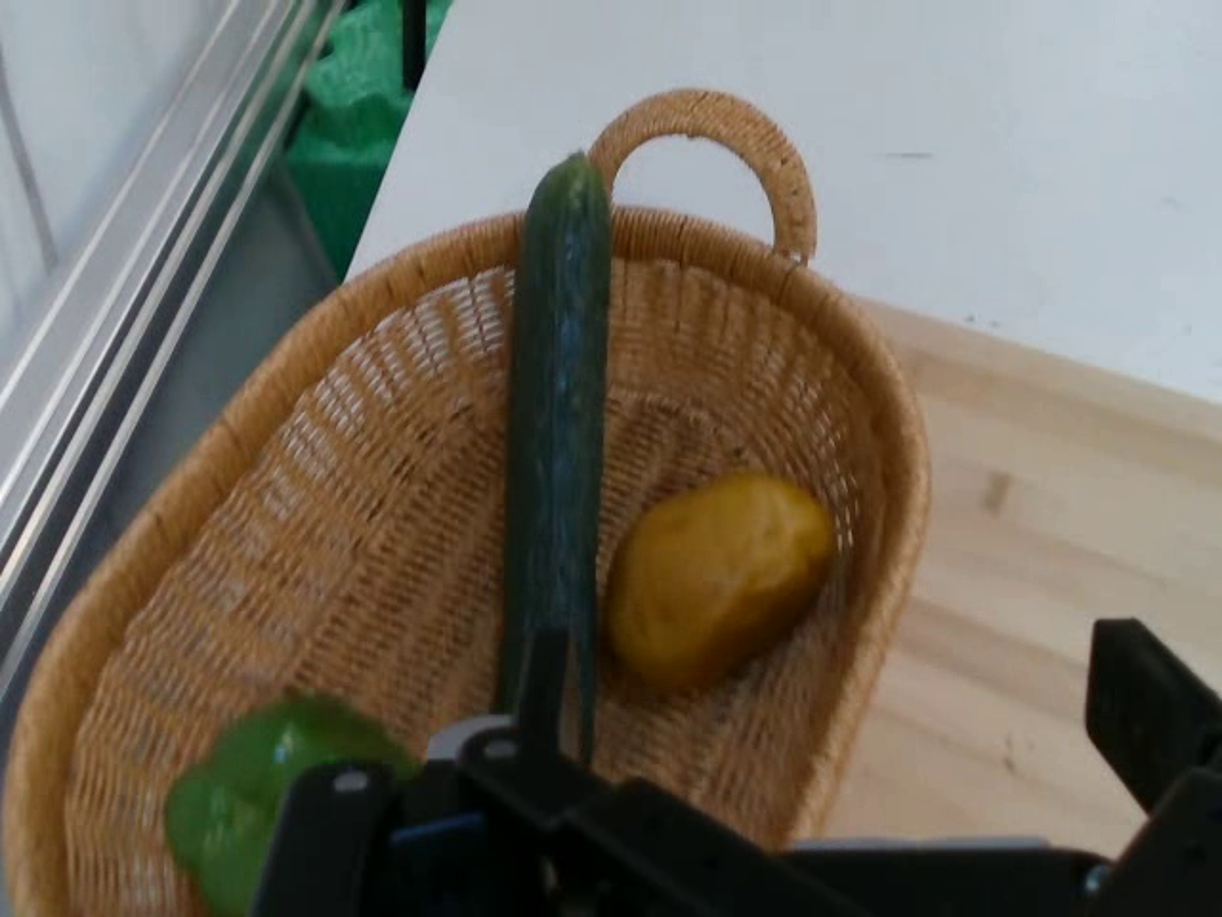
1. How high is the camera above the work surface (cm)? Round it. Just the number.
41
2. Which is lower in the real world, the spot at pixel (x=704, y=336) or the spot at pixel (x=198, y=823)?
spot at pixel (x=704, y=336)
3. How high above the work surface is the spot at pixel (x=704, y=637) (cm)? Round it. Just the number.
5
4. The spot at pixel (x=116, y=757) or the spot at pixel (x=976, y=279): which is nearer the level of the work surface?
spot at pixel (x=976, y=279)
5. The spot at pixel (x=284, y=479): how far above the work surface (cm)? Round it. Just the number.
5
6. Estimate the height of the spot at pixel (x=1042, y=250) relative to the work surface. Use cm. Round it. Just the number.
0
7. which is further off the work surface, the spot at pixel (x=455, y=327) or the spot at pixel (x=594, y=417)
spot at pixel (x=594, y=417)
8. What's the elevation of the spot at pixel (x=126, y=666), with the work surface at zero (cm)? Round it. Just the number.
5
